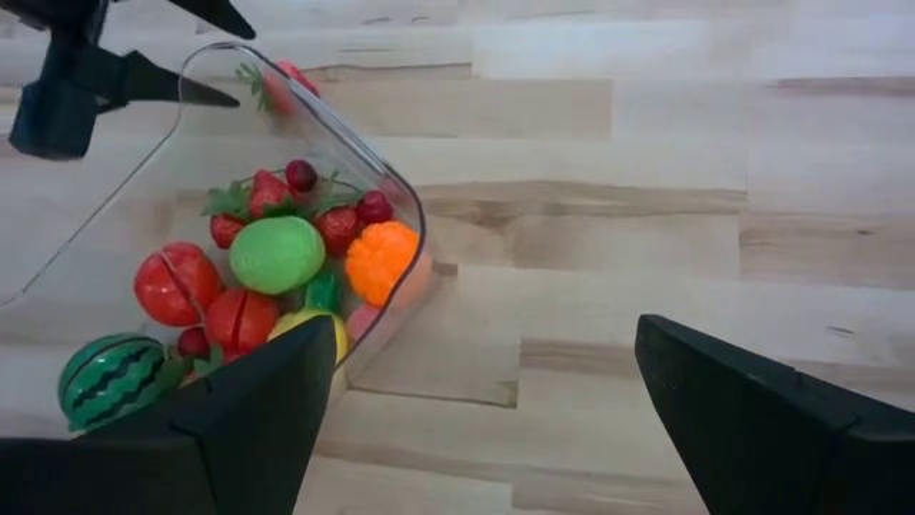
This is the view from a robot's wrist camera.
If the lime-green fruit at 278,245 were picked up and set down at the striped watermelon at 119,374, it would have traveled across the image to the left.
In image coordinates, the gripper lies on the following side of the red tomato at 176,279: right.
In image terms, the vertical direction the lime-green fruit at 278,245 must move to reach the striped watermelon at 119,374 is down.
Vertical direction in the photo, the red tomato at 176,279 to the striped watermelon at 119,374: down.
